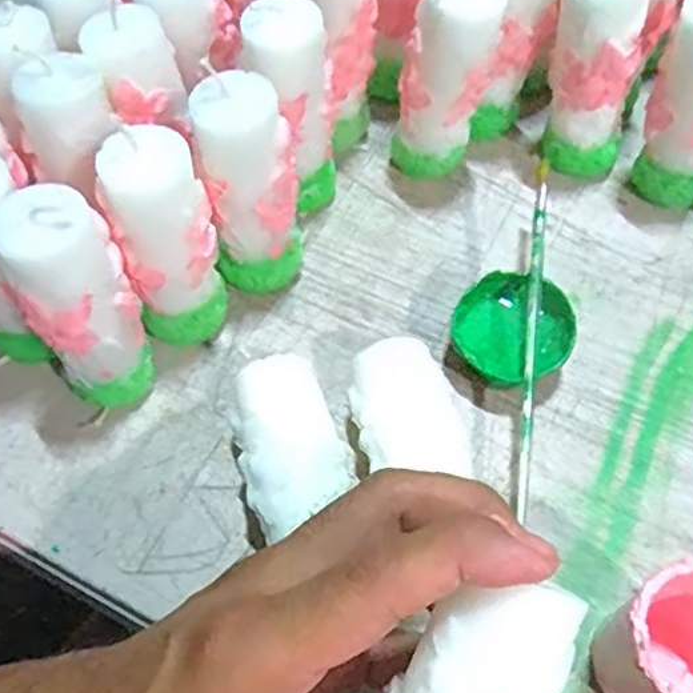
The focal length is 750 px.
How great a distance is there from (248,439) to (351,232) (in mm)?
143

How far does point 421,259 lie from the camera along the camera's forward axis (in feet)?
1.296

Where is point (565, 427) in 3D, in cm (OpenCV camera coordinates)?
(10.0, 3.7, 34.8)

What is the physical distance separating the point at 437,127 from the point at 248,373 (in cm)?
16.6

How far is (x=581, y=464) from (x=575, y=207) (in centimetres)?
15.3

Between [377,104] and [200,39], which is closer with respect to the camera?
[200,39]

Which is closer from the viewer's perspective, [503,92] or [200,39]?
[200,39]

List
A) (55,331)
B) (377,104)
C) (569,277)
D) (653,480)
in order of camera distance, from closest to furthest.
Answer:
1. (55,331)
2. (653,480)
3. (569,277)
4. (377,104)

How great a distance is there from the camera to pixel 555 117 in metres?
0.409

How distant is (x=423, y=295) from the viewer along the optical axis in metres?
0.385

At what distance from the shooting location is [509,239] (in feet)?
1.339

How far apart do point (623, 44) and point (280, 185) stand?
176 millimetres

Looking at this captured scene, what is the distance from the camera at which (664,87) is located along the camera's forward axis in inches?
14.68

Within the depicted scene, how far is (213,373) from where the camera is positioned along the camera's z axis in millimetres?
359

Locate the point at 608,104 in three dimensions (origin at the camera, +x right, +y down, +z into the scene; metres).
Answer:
(0.133, -0.122, 0.393)

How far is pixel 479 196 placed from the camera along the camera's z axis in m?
0.422

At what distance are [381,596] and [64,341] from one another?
0.184 meters

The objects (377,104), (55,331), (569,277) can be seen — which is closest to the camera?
(55,331)

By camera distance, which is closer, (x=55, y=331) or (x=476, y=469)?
(x=55, y=331)

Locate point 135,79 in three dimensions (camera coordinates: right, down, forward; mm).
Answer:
(-91, -115, 329)

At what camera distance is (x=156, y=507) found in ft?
1.074

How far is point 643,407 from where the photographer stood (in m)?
0.354

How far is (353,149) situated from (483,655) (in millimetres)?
315
